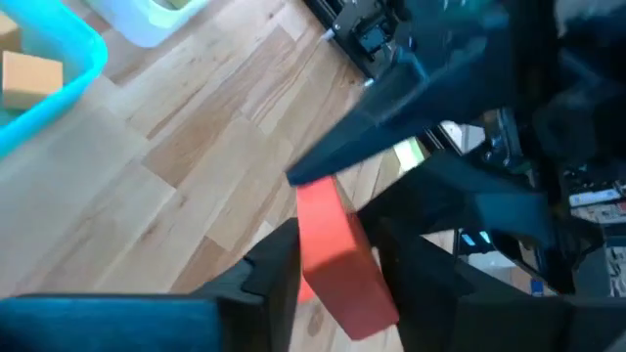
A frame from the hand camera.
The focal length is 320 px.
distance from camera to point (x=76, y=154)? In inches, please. 10
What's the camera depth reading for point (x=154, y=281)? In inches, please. 10
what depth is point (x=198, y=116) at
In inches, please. 13
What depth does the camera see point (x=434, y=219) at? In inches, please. 5
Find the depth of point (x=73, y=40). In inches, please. 9
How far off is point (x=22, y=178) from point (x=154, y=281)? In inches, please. 5
